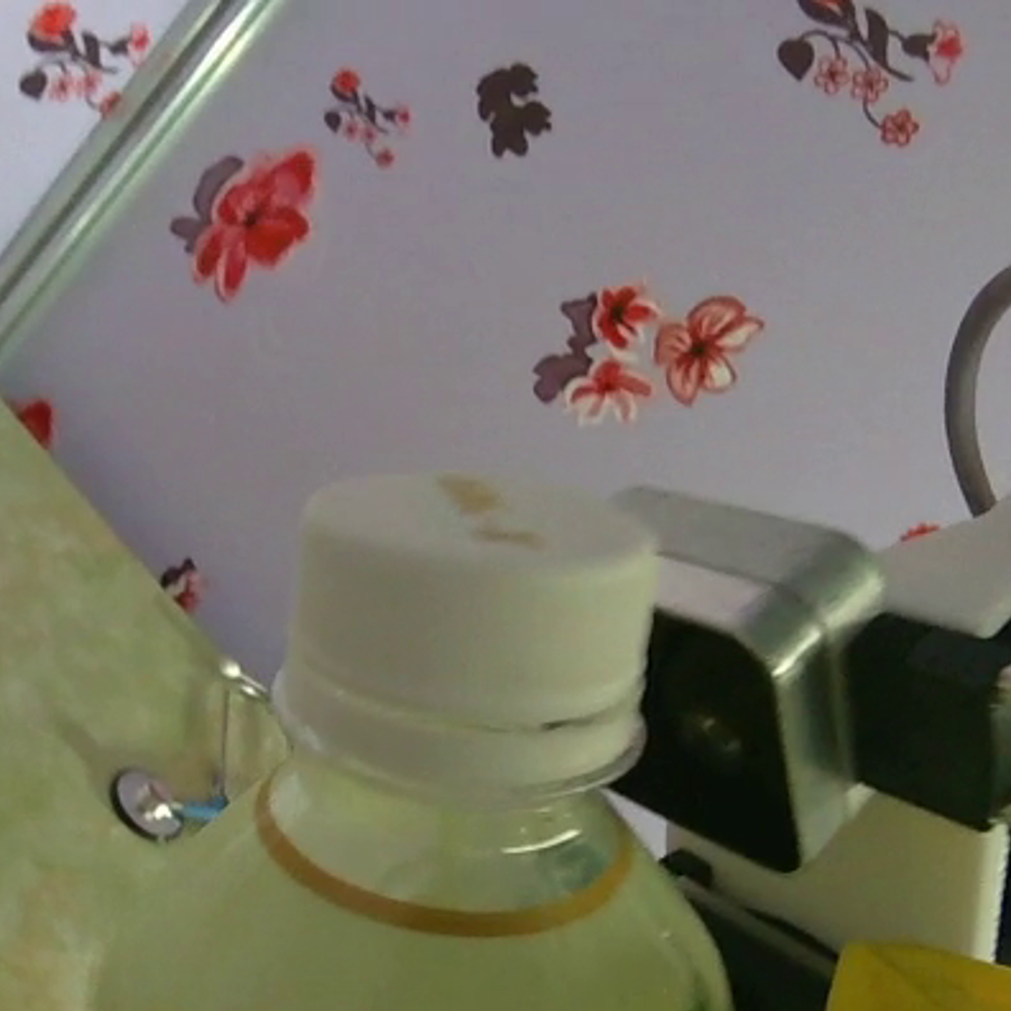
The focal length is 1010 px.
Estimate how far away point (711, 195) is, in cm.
62.5
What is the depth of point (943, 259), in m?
0.597
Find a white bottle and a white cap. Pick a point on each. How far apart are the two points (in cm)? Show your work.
White bottle: at (414, 994), depth ≈ 7.6 cm
White cap: at (471, 614), depth ≈ 7.1 cm
Difference in the image plane ≈ 2.9 cm
Depth difference = 7.6 − 7.1 = 0.5 cm
Total distance = √(difference in the image plane² + depth difference²) = √(2.9² + 0.5²) = 2.9 cm
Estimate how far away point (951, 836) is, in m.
0.122
